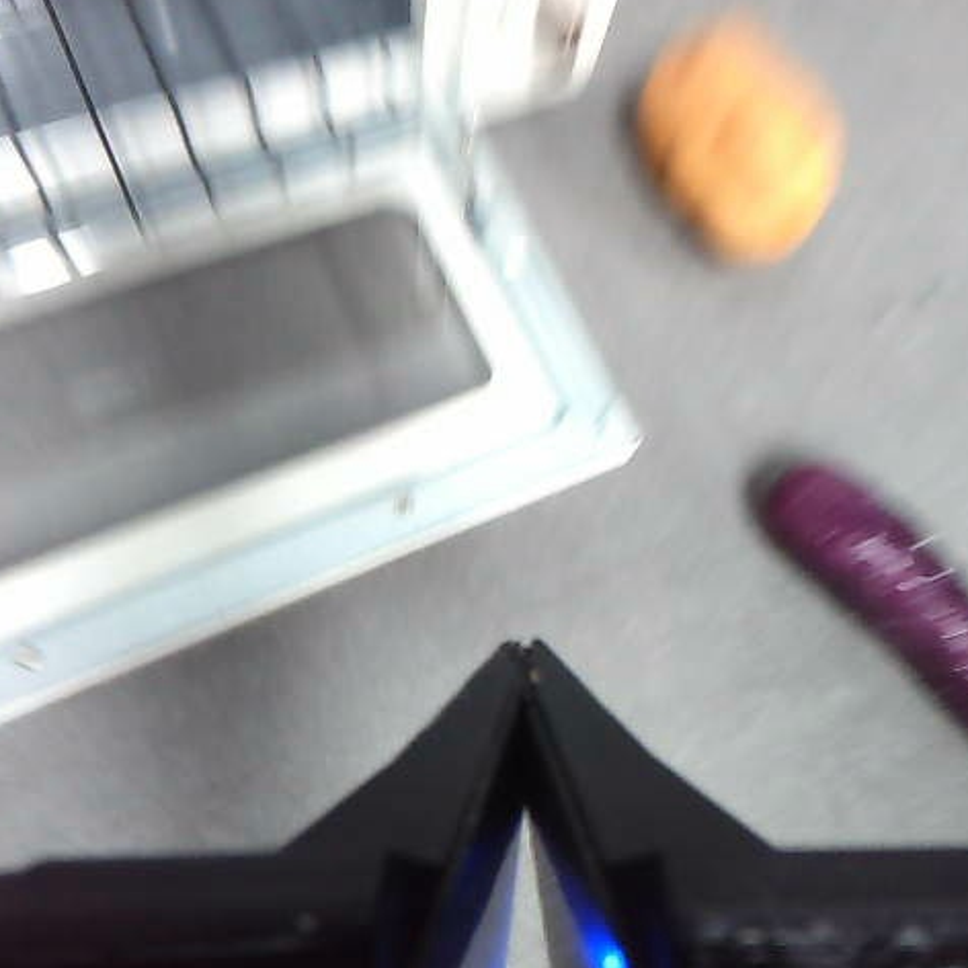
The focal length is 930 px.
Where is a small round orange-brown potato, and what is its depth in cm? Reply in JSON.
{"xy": [741, 132], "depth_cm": 36.5}
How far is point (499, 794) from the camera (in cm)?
9.9
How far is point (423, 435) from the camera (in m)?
0.33
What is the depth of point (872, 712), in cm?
36.6
